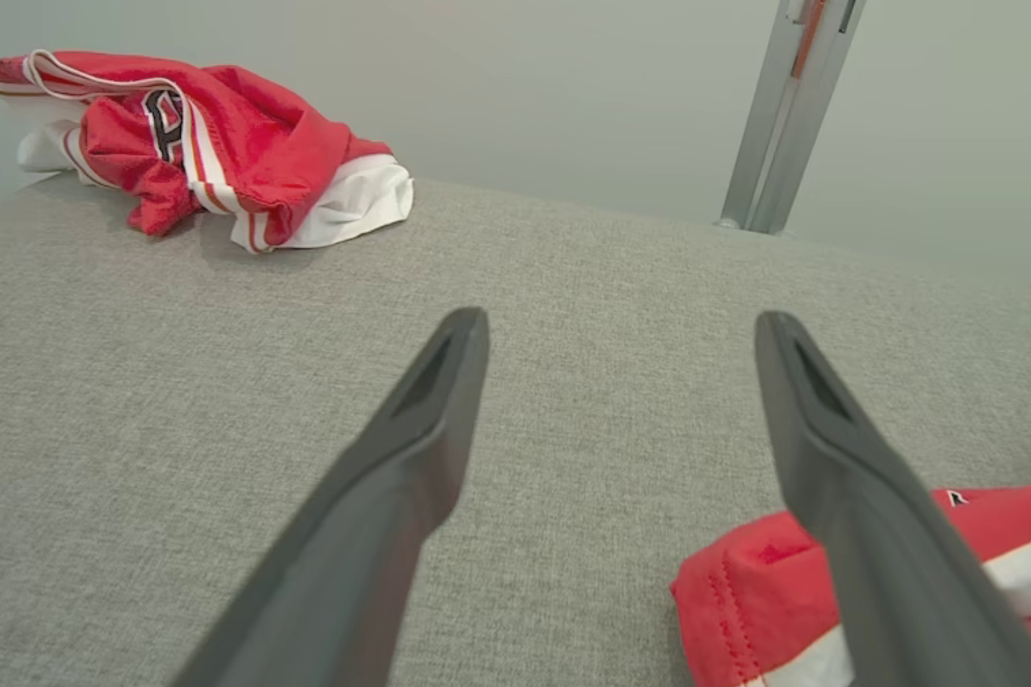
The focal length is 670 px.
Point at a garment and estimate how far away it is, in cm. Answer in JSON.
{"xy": [203, 138], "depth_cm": 33.3}
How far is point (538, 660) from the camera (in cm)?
18.9
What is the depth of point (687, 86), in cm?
70.5
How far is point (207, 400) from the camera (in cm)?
24.9
